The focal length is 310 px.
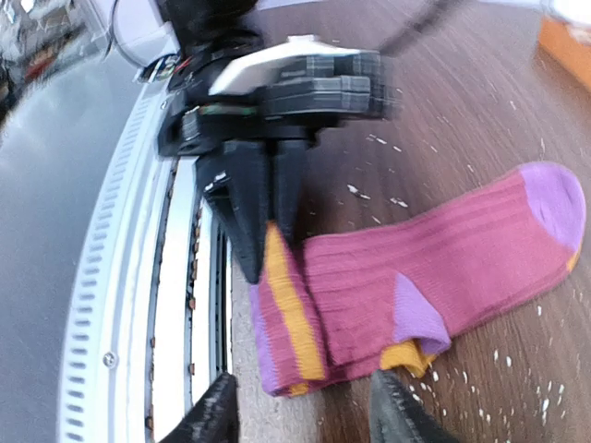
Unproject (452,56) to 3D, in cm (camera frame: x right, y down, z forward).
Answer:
(18.7, -20.0, 31.9)

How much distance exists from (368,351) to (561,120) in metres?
0.311

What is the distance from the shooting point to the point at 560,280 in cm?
15.3

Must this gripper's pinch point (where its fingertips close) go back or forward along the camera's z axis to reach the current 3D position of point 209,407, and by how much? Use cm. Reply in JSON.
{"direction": "back", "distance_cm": 2.3}

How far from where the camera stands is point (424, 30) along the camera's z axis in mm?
364

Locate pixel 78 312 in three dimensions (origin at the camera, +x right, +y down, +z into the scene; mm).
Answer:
(-172, 72, 195)

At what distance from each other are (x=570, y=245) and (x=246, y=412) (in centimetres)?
23.5

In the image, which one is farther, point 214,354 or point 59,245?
point 59,245

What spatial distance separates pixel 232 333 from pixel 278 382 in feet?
0.200

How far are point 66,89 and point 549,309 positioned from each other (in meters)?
0.762

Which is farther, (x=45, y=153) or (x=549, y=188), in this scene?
(x=45, y=153)

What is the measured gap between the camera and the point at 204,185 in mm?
187

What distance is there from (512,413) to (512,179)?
15.5 cm

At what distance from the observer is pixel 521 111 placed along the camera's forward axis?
253 millimetres

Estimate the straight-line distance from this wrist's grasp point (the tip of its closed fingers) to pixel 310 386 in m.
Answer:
0.066

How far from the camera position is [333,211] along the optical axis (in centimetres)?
21.8

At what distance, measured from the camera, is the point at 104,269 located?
0.215 metres

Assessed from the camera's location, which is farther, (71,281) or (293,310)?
(71,281)

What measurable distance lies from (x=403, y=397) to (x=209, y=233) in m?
0.183

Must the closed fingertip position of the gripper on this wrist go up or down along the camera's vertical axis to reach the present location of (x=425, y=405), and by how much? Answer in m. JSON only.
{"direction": "down", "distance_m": 0.047}

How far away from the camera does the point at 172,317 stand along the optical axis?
0.190m

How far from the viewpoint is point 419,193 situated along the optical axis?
21.6 cm

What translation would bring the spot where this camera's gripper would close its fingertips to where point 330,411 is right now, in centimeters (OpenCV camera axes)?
(1.5, 4.9, 5.6)

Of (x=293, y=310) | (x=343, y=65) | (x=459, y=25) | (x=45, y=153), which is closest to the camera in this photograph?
(x=343, y=65)

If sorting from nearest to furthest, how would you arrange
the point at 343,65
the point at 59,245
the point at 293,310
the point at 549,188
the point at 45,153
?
the point at 343,65 < the point at 293,310 < the point at 549,188 < the point at 59,245 < the point at 45,153

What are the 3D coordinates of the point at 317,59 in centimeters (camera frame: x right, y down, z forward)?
(0.6, -5.3, 9.4)

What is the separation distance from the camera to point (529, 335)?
0.148m
